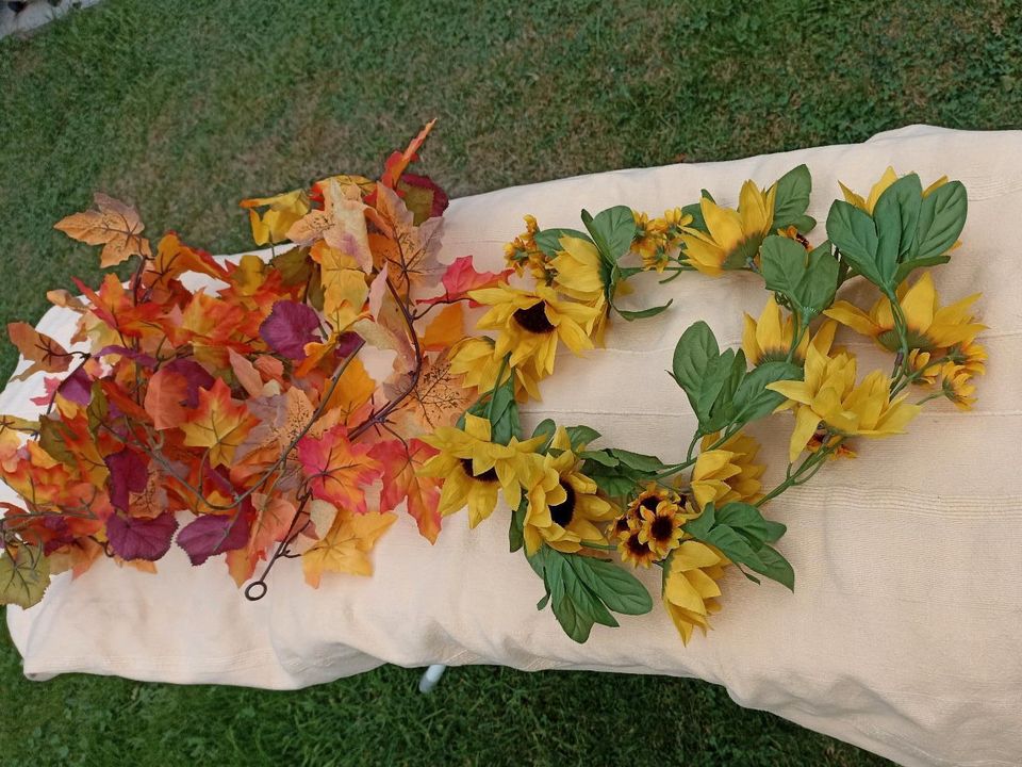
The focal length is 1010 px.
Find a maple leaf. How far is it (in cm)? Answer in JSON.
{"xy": [410, 244], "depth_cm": 88.2}
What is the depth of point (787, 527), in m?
0.726
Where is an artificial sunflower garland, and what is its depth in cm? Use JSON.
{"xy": [713, 382], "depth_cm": 71.1}
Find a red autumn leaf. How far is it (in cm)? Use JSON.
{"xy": [410, 484], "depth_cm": 85.2}
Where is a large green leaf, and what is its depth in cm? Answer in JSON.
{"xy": [896, 224], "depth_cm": 68.6}
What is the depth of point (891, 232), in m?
0.684
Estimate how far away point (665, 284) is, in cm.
84.4
